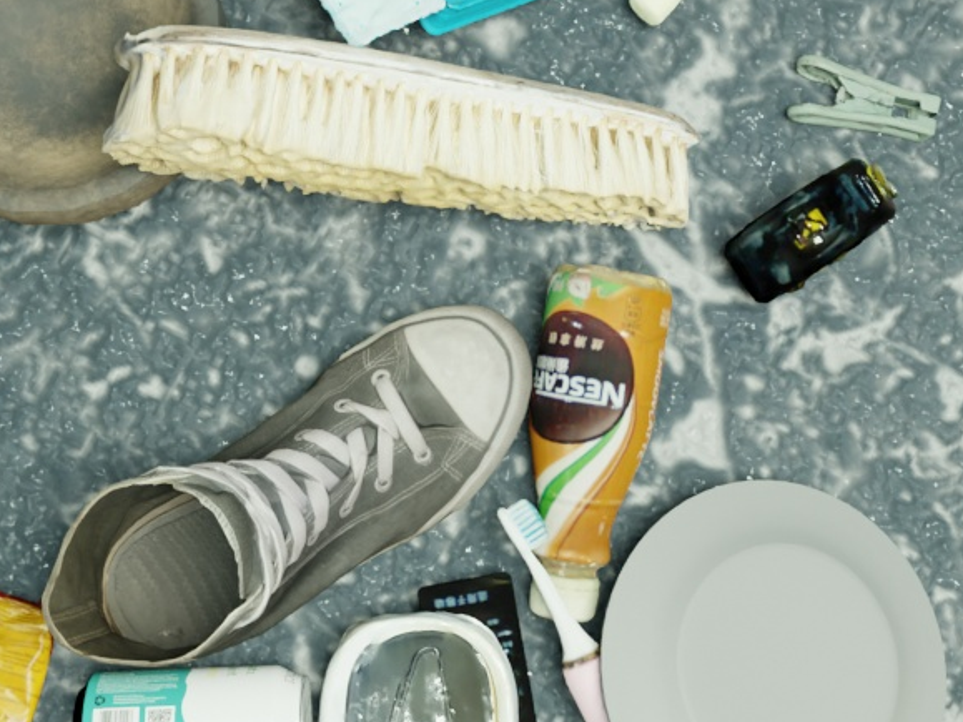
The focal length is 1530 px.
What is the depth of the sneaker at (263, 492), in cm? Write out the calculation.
Opposite edges: (53, 637), (528, 359)
Real size parallel to the image plane: about 24.2 cm
Size in pixels = sqrt((528 - 53)^2 + (637 - 359)^2) = 550 px
Depth = focal length * real size / size in pixels = 1530 * 24.2 / 550 = 67.3 cm
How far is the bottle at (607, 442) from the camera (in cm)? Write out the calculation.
Opposite edges: (634, 273), (576, 620)
Real size parallel to the image plane: about 16.7 cm
Size in pixels = sqrt((634 - 576)^2 + (620 - 273)^2) = 352 px
Depth = focal length * real size / size in pixels = 1530 * 16.7 / 352 = 72.6 cm
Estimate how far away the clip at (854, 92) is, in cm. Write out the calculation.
Opposite edges: (797, 73), (940, 98)
Real size parallel to the image plane: about 7.3 cm
Size in pixels = sqrt((940 - 797)^2 + (98 - 73)^2) = 145 px
Depth = focal length * real size / size in pixels = 1530 * 7.3 / 145 = 77.0 cm
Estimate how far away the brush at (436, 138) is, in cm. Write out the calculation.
Opposite edges: (119, 93), (689, 169)
Real size parallel to the image plane: about 25.6 cm
Size in pixels = sqrt((689 - 119)^2 + (169 - 93)^2) = 575 px
Depth = focal length * real size / size in pixels = 1530 * 25.6 / 575 = 68.1 cm
